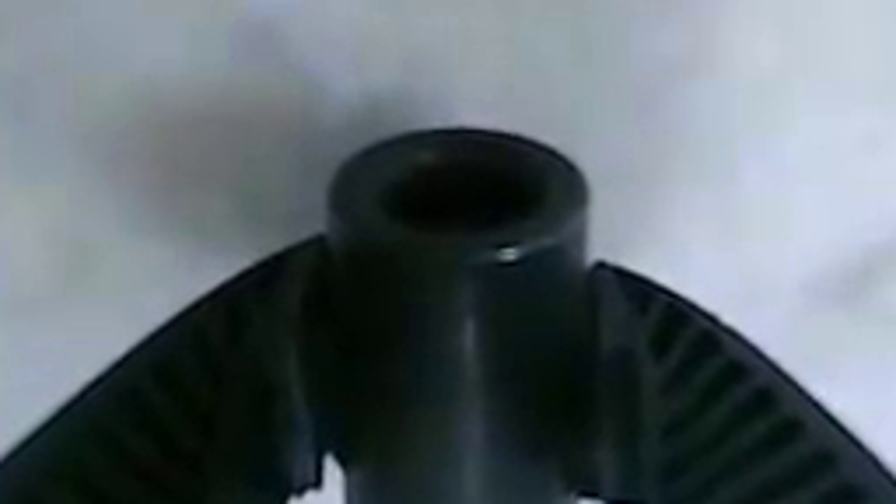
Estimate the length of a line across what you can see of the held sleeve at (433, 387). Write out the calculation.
True span ≈ 1.9 cm
Endpoints: (330, 397), (592, 374)
Span in pixels = √((592 − 330)² + (397 − 374)²) = 263 px
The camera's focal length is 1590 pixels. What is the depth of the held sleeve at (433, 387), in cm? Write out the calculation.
Depth = focal length × true span ÷ span in pixels = 1590 × 1.9 ÷ 263 = 11.5 cm
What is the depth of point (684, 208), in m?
0.128
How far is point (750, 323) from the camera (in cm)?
13.3
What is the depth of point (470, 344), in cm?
10.6
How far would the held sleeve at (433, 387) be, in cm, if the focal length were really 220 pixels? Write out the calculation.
Depth = focal length × true span ÷ span in pixels = 220 × 1.9 ÷ 263 = 1.6 cm
